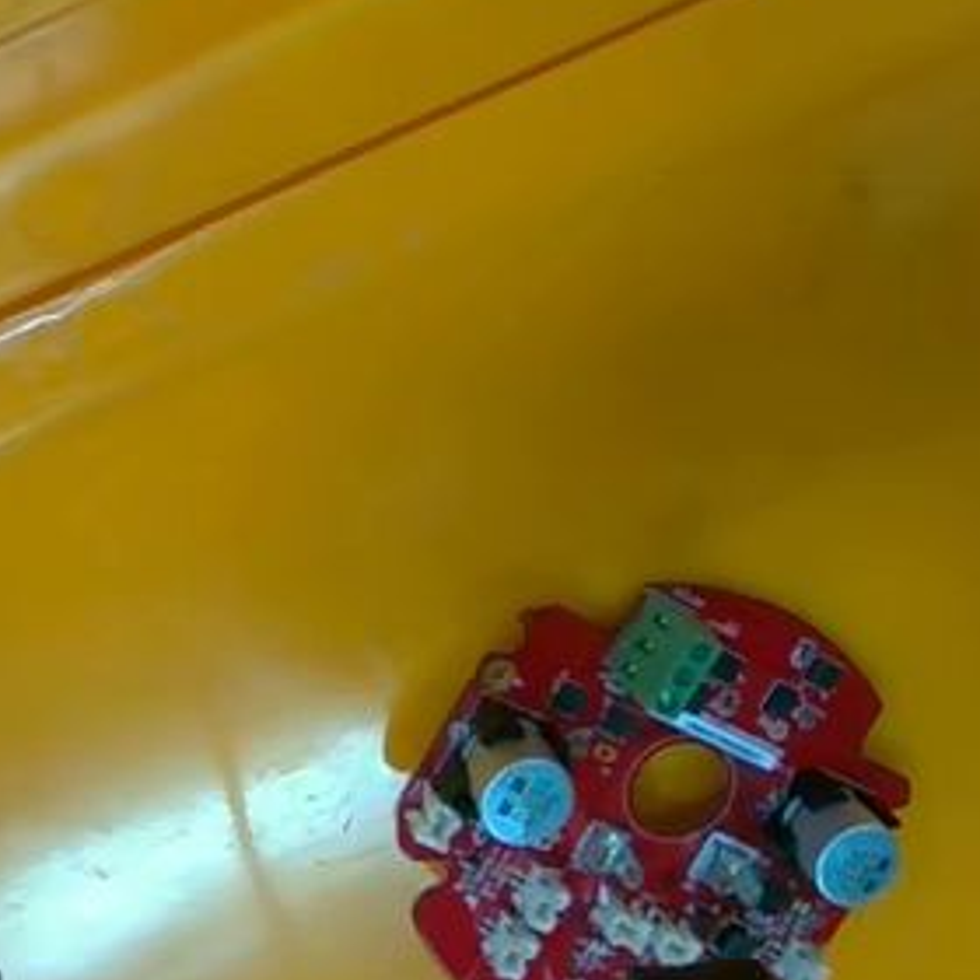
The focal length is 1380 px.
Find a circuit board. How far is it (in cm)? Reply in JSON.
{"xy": [565, 932], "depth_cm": 24.7}
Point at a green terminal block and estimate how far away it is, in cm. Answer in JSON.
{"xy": [663, 659], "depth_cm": 22.7}
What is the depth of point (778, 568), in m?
0.239
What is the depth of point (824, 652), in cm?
24.3
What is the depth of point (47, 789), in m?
0.245
